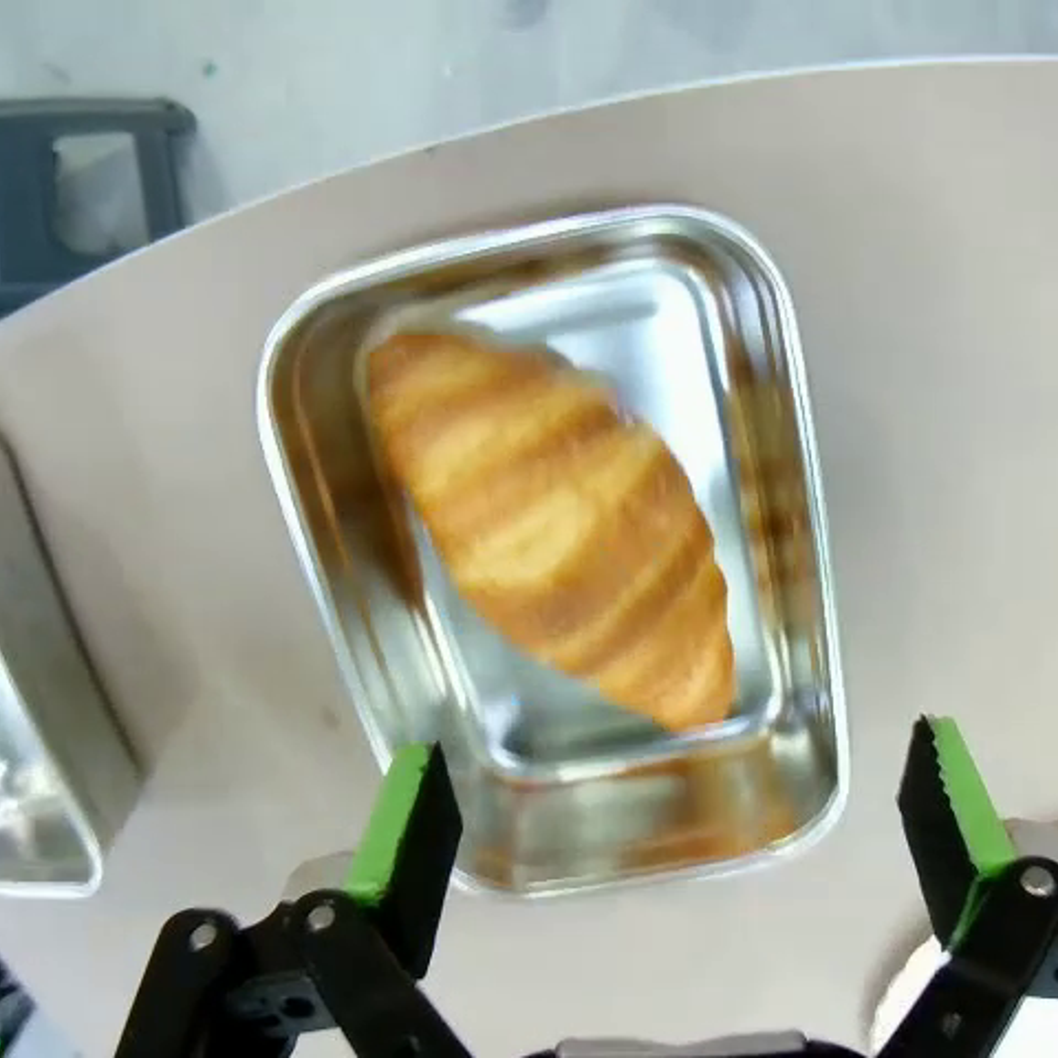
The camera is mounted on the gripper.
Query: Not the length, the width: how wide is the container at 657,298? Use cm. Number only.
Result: 12.9
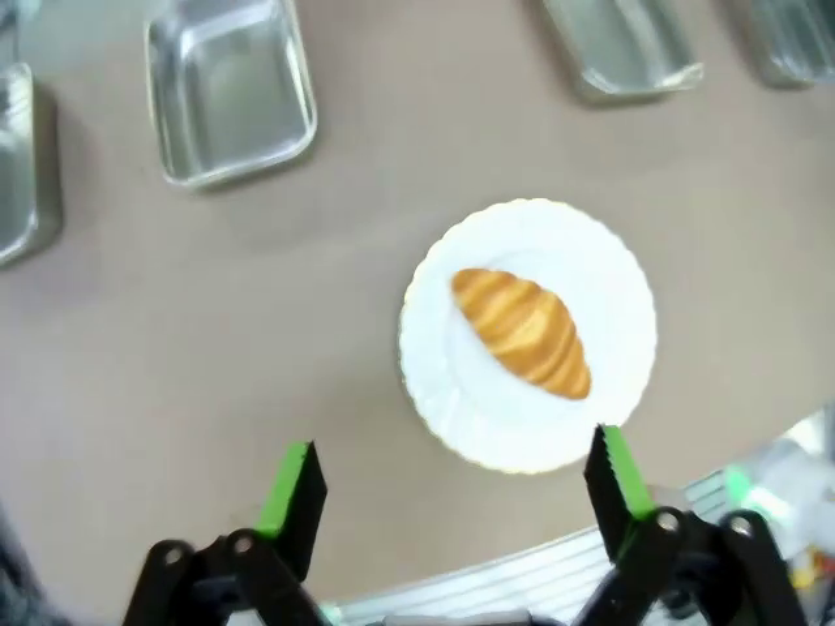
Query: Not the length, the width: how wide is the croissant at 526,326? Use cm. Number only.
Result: 6.5
